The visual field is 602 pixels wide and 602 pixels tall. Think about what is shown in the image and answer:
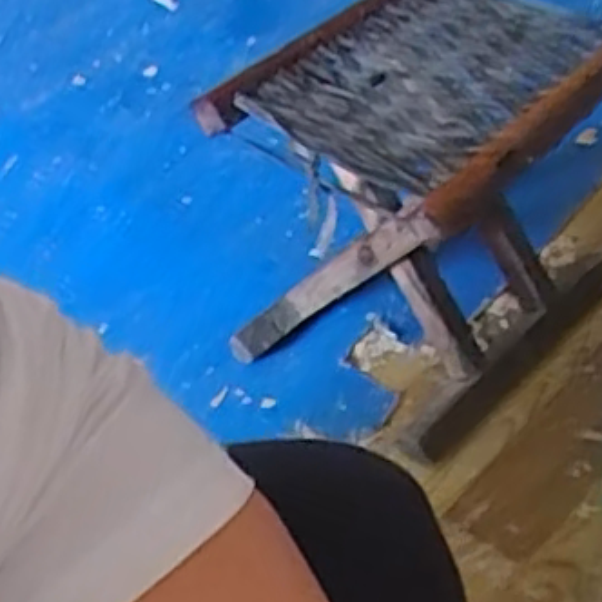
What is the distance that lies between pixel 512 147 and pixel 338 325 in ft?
1.14

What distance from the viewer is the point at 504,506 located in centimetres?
95.2

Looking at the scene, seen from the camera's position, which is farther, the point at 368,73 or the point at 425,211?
the point at 368,73

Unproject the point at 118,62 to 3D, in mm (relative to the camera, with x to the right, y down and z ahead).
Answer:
(-276, -363, 1579)

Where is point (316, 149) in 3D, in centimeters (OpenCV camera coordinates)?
(1.3, -12.7, 85.5)

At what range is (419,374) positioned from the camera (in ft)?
3.45

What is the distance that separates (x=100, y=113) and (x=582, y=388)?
0.83 m

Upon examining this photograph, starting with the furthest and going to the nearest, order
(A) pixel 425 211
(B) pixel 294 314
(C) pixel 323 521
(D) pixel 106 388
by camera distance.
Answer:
1. (B) pixel 294 314
2. (A) pixel 425 211
3. (C) pixel 323 521
4. (D) pixel 106 388

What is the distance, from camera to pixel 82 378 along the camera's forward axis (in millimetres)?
270

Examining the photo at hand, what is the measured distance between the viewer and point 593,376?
103.3 cm

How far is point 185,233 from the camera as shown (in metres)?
1.42

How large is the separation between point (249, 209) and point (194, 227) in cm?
12.7

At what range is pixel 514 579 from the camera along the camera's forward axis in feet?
2.86

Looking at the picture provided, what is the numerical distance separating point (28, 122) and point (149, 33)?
234 mm

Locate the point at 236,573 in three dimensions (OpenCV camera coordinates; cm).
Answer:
(-1.7, 7.0, 26.1)

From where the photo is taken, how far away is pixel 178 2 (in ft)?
5.68

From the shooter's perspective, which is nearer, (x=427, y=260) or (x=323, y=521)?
(x=323, y=521)

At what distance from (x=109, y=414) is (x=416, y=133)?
0.62 m

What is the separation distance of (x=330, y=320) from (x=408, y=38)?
310 mm

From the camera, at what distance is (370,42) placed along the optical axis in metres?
0.96

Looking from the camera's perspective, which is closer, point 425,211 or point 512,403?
point 425,211

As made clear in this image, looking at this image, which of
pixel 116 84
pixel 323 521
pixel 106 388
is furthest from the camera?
pixel 116 84

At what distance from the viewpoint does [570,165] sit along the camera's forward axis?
133.4cm
